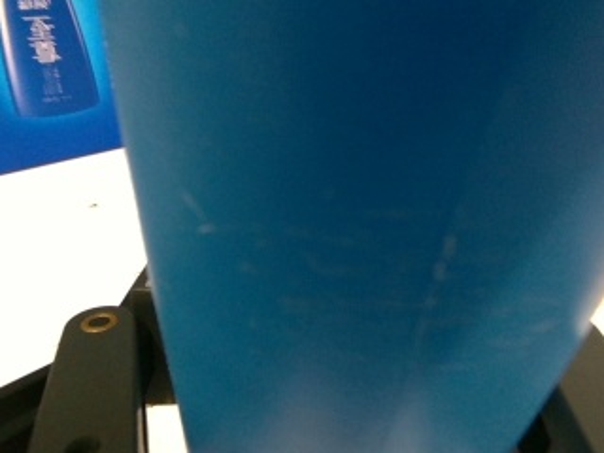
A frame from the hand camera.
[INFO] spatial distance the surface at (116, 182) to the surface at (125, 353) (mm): 309
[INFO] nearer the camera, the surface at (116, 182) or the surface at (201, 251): surface at (201, 251)
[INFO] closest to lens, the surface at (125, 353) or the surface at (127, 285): surface at (125, 353)
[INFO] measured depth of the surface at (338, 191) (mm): 44
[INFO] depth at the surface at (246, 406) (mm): 65
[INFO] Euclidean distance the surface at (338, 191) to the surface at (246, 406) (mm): 41
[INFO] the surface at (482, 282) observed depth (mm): 50
